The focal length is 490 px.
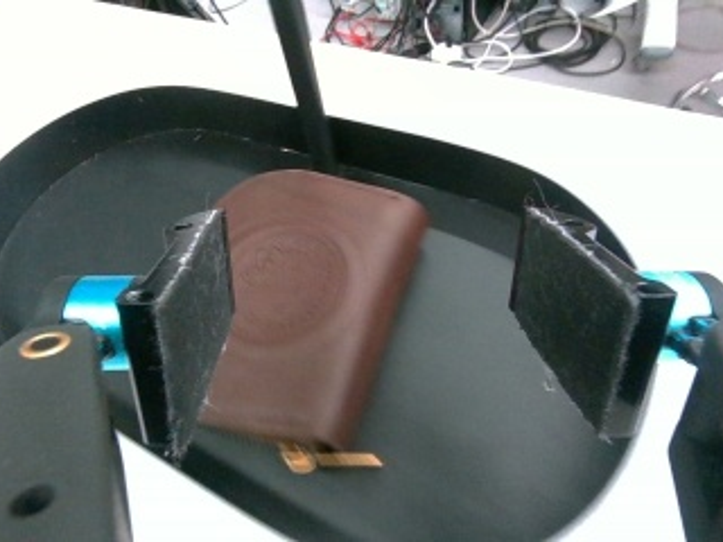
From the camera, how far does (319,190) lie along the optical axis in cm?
19.6

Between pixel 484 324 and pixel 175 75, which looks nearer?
pixel 484 324

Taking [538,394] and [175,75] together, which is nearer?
[538,394]

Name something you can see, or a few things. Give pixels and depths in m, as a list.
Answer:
- wallet [317, 296]: 0.166 m

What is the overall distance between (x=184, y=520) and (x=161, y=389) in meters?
0.110

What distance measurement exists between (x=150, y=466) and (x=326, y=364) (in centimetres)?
7.9

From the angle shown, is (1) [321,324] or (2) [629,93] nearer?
(1) [321,324]

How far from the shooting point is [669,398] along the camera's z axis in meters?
0.166

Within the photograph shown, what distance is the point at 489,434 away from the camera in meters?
0.165

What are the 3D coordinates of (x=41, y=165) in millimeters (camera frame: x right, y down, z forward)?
(-172, -57, 254)

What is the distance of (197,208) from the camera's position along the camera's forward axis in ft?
0.785

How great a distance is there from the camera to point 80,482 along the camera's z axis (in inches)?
1.88

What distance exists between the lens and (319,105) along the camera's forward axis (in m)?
0.200

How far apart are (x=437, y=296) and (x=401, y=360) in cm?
3.0

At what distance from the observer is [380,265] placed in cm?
17.2

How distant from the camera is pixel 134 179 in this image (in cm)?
25.7

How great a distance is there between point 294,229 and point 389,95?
151 mm

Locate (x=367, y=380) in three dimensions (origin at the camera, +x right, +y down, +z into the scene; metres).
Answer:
(0.002, 0.036, 0.160)
